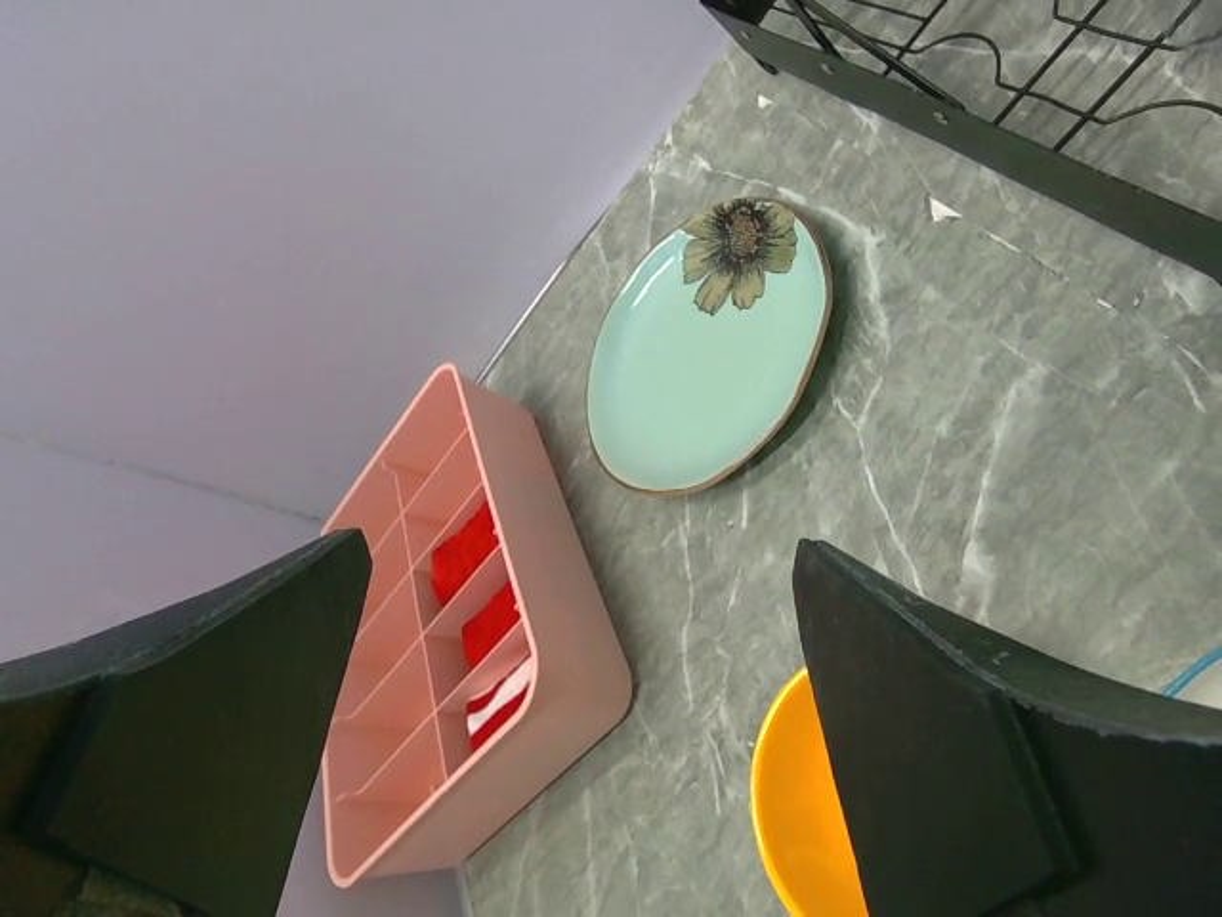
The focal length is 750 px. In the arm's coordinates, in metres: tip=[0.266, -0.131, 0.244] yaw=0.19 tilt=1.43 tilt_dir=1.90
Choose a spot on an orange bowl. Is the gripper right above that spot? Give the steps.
Orange bowl: pixel (804, 841)
Spot straight below the gripper: (1015, 709)
Offset right in the image ≈ -0.075 m
Offset up in the image ≈ -0.047 m
Image right, in the arm's axes = (cos(yaw), sin(yaw)) = (cos(0.19), sin(0.19)) = (0.982, 0.189)
Image up, in the arm's axes = (-sin(yaw), cos(yaw)) = (-0.189, 0.982)
Move = offset right * image right + offset up * image up = -0.075 * (0.982, 0.189) + (-0.047) * (-0.189, 0.982) = (-0.065, -0.060) m
Target = tip + move = (0.266, -0.131) + (-0.065, -0.060) = (0.201, -0.191) m
Distance to move = sqrt((-0.065)^2 + (-0.060)^2) = 0.088 m
Lined up (within 0.02 m)? 0.088 >= 0.02, so no
